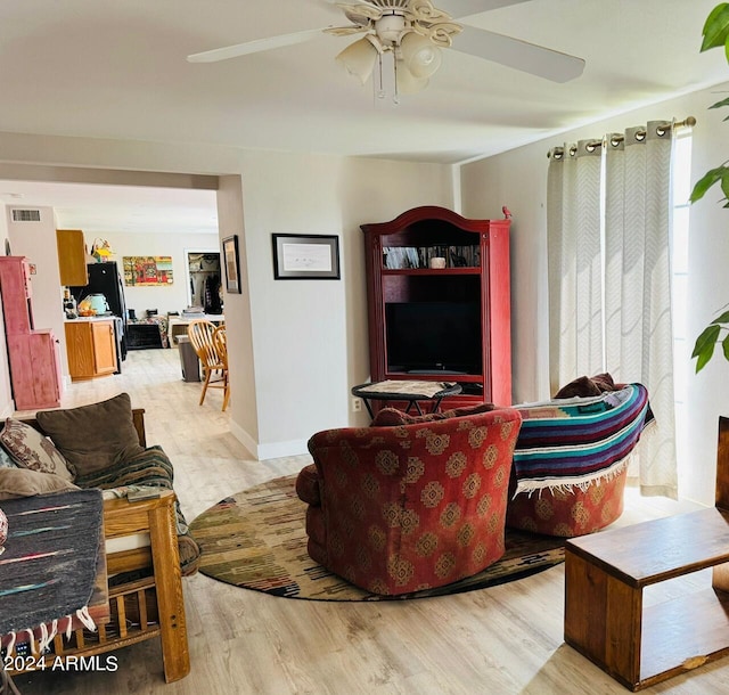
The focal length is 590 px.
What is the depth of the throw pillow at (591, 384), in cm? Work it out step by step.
Endpoints: (553, 397), (621, 386)
Actual size ≈ 34.9 cm
Size in the image = sqrt((621 - 553)^2 + (397 - 386)^2) = 69 px
Depth = focal length * actual size / size in the image = 590 * 34.9 / 69 = 298.4 cm
